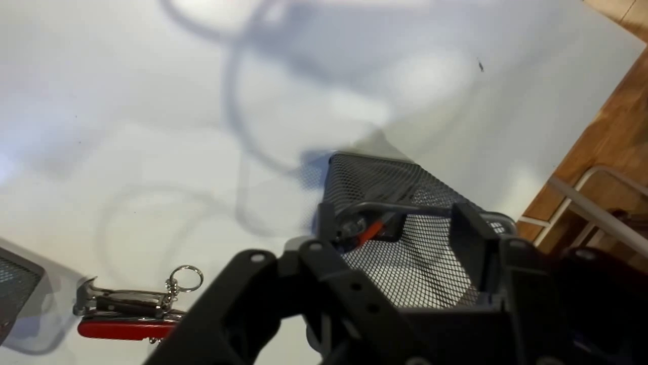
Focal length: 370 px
What's the range from the camera to the point at <509, 309>? Roughly is fine. 4 inches.
How far off is the point at <123, 163> from the point at <421, 267>? Roughly is fine. 9 inches.
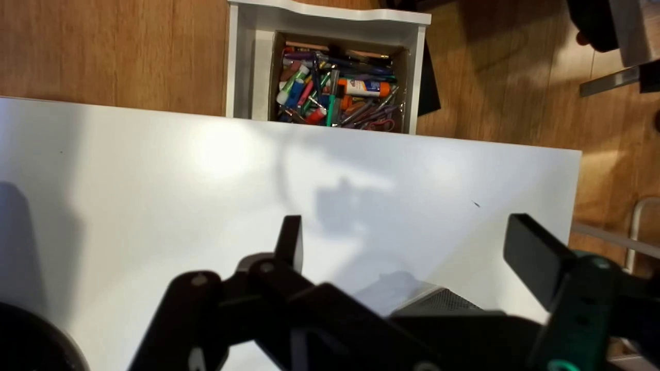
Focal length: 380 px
What's the range from the camera to the point at <210, 118>? Roughly is fine. 14 inches.
How far off is the point at <17, 168> from the point at <611, 202>? Roughly is fine. 58 inches.
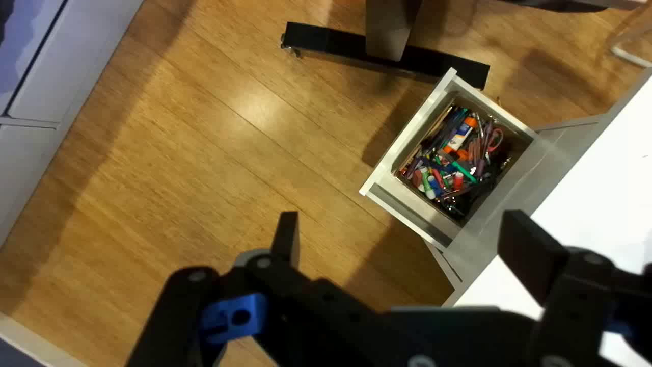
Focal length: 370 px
What's the range from the camera to the point at <539, 114>? Roughly is fine. 48 inches.
How far off is the point at <539, 114> from the point at <364, 277>? Roughly is fine. 31 inches.
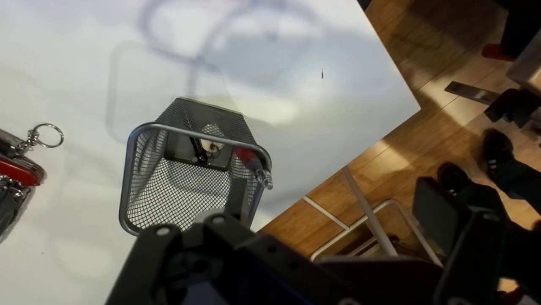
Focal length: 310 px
What's the range from the camera to the point at <110, 46>? Roughly is fine. 11 inches.
How far off is the point at <110, 46> from the point at <465, 90>? Roughly is fine. 19 inches.
